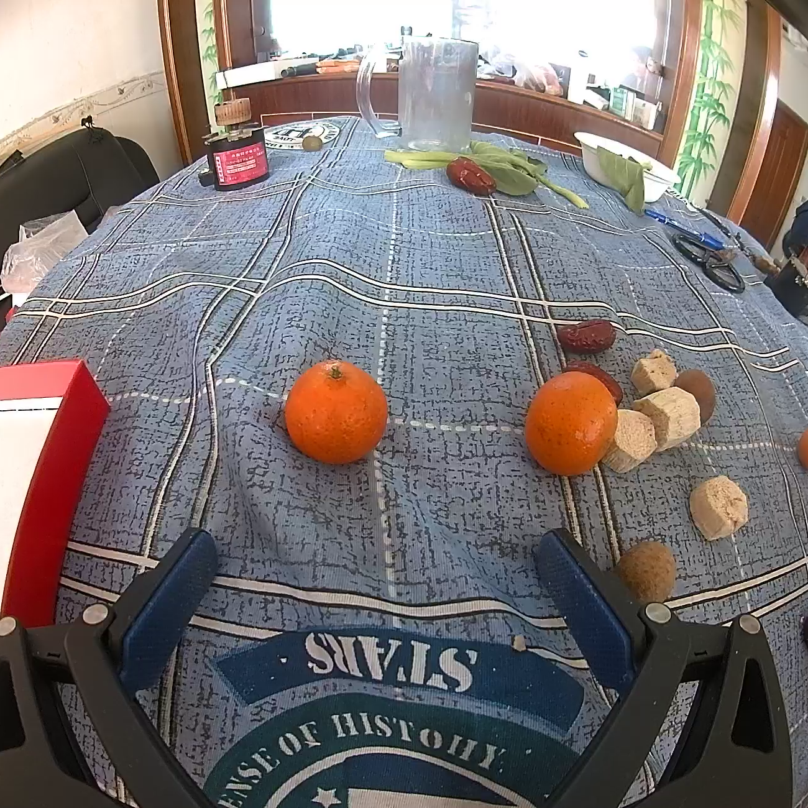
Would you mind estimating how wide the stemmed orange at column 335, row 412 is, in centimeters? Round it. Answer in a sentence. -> The stemmed orange at column 335, row 412 is approximately 3cm in width.
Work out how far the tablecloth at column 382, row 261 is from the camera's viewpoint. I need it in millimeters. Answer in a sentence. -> In this image, the depth of the tablecloth at column 382, row 261 is roughly 203mm.
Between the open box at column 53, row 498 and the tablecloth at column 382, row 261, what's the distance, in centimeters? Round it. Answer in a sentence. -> The tablecloth at column 382, row 261 lies at a distance from the open box at column 53, row 498 of about 20cm.
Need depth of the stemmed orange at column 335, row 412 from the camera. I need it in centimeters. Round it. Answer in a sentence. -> In camera coordinates, the stemmed orange at column 335, row 412 has a depth of 11cm.
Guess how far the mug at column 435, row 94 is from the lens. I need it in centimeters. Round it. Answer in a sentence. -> From the viewpoint of this photo, the mug at column 435, row 94 is 27cm away.
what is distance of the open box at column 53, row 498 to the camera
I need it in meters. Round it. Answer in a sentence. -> Looking through the camera, the open box at column 53, row 498 is about 0.10m away.
